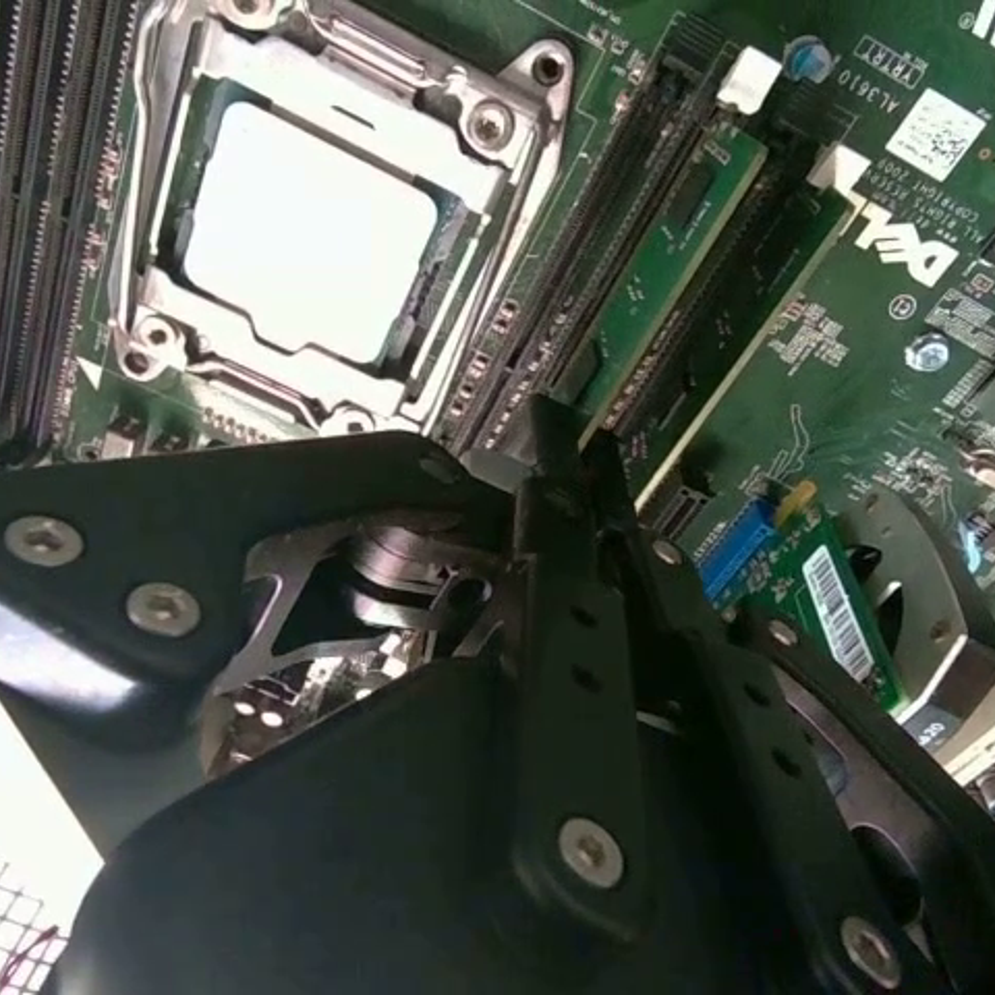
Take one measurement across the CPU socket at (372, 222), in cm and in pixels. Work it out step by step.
True size ~ 7.5 cm
Edge pixels: (145, 175), (516, 253)
Apparent size = sqrt((516 - 145)**2 + (253 - 175)**2) = 379 px
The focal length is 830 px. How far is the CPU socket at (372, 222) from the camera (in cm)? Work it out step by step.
Depth = focal length * true size / apparent size = 830 * 7.5 / 379 = 16.4 cm
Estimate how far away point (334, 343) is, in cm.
17.2
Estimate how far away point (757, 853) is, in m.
0.07
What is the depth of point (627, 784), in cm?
7.4
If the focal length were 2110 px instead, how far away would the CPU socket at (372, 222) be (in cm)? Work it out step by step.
Depth = focal length * true size / apparent size = 2110 * 7.5 / 379 = 41.8 cm
